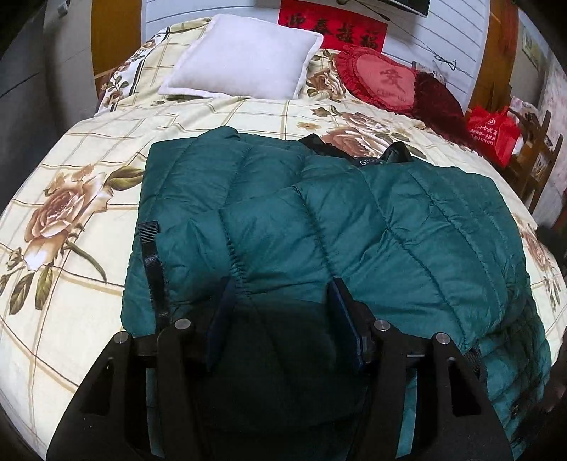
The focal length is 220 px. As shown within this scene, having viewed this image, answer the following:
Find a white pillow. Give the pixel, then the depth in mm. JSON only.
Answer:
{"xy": [244, 66], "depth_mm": 467}

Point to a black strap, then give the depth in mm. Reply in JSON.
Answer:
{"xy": [153, 261], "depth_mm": 106}

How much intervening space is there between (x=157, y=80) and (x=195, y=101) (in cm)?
28.5

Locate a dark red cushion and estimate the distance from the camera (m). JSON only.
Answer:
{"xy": [439, 102], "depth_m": 0.731}

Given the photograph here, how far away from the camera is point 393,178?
157 mm

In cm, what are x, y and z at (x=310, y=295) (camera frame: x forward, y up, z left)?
(11.3, -3.4, -1.6)

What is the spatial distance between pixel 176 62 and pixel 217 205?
64.7 cm

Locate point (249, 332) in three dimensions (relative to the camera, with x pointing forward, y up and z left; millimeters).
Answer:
(95, -48, 15)

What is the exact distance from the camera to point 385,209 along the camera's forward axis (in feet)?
0.457

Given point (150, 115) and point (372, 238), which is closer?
point (372, 238)

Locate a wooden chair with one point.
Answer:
(535, 156)

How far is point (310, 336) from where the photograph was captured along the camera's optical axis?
97 millimetres

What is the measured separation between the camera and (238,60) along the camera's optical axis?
45.9 cm

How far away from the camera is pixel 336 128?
38.7 cm

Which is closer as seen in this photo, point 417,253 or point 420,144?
point 417,253

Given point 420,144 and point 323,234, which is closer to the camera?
point 323,234

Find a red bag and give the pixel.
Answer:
(493,131)

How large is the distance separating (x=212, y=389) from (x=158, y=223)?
3.88 inches

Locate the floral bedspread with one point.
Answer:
[70,199]

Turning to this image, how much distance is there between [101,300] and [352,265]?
19.7cm

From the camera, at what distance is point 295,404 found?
7.2 cm

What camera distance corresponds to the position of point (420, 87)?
0.710 m

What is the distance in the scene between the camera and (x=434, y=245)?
0.430 ft
